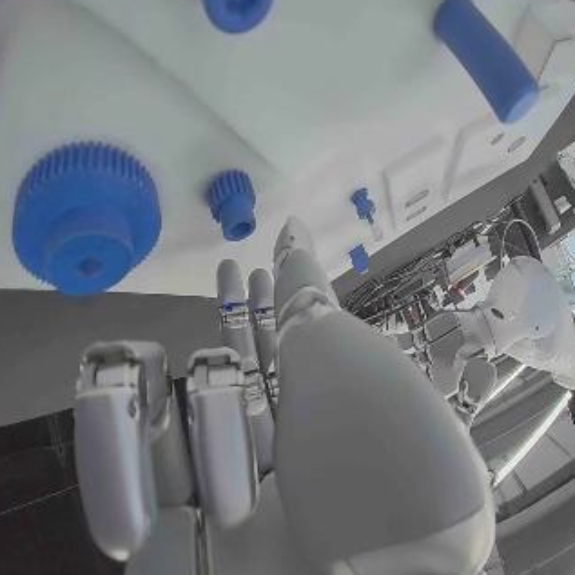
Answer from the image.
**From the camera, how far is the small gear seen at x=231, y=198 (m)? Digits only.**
0.111

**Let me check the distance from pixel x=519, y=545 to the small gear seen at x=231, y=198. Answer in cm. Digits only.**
351.8

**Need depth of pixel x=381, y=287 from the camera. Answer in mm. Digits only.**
596

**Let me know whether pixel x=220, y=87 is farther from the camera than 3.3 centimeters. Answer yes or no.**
yes

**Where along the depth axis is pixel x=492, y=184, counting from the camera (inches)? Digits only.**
10.8

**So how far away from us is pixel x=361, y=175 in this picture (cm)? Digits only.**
15.5

